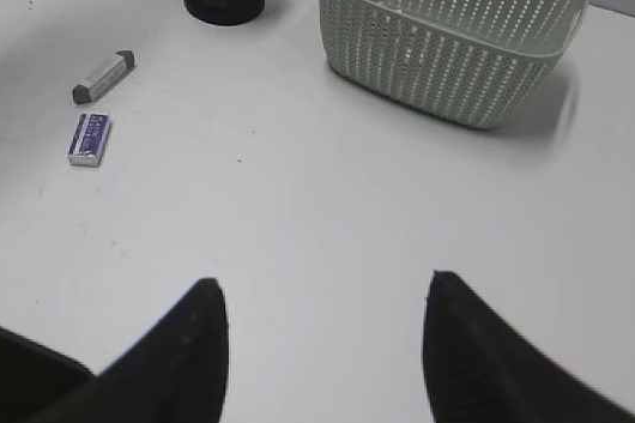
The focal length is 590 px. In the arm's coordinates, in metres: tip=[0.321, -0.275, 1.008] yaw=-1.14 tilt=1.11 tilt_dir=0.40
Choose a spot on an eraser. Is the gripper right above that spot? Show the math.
Eraser: at (89, 138)
Where the gripper would land: below the picture
Offset right in the picture ≈ -0.159 m
Offset up in the picture ≈ 0.257 m
Picture right, in the arm's axes = (cos(yaw), sin(yaw)) = (cos(-1.14), sin(-1.14)) = (0.418, -0.909)
Picture up, in the arm's axes = (-sin(yaw), cos(yaw)) = (0.909, 0.418)
Move = offset right × picture right + offset up × picture up = -0.159 × (0.418, -0.909) + 0.257 × (0.909, 0.418) = (0.167, 0.252) m
Goal = tip + move = (0.321, -0.275) + (0.167, 0.252) = (0.488, -0.023) m
Distance to move = √(0.167² + 0.252²) = 0.302 m
Lined up (within 0.02 m)? 0.302 ≥ 0.02, so no
